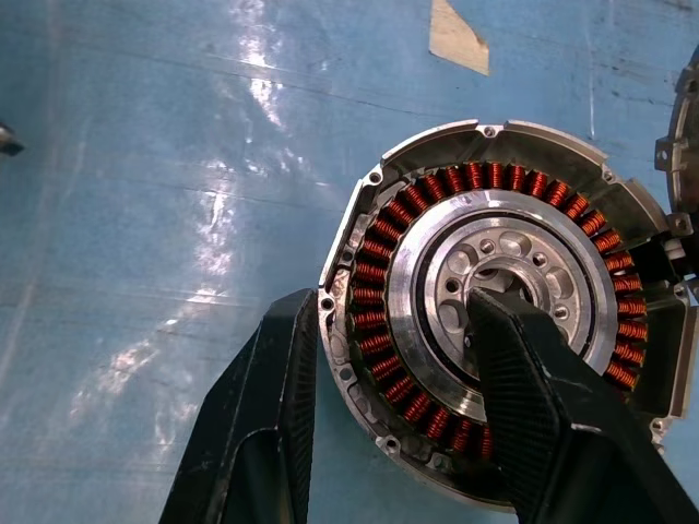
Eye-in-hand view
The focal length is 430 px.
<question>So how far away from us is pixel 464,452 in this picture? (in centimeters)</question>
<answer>9.7 cm.</answer>
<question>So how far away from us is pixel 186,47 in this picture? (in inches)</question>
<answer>5.5 in.</answer>
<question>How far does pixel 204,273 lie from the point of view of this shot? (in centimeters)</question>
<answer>12.6 cm.</answer>
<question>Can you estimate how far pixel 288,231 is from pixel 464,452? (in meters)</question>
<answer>0.077 m.</answer>
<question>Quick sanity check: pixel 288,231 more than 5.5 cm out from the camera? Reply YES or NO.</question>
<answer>YES.</answer>
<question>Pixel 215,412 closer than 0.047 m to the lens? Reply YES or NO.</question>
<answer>NO.</answer>
